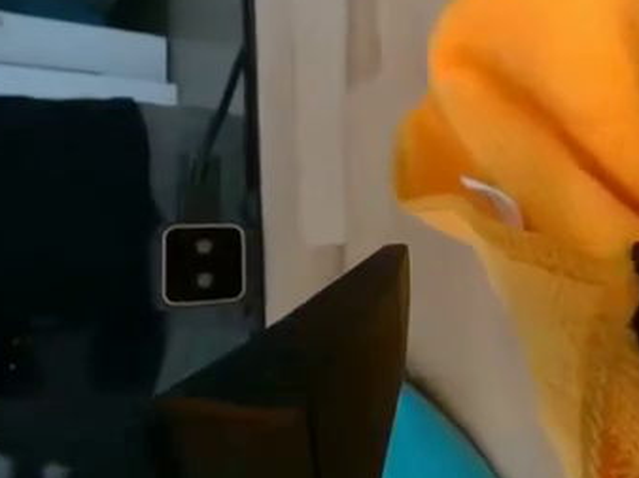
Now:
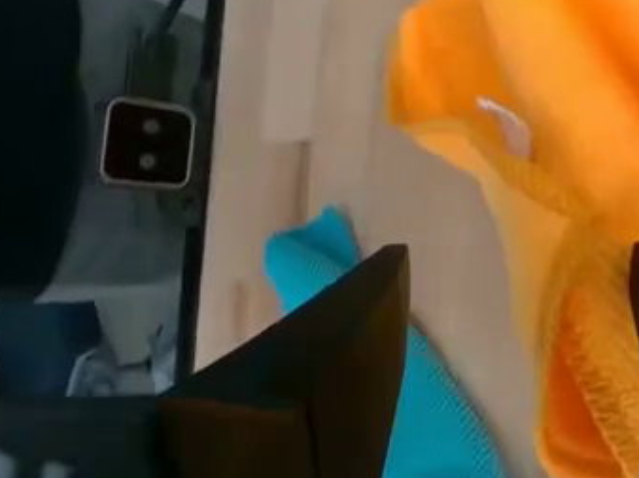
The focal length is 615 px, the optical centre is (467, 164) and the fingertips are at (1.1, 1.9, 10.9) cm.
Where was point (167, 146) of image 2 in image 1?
[221, 262]
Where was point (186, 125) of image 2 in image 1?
[236, 239]
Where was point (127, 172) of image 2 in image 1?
[187, 295]
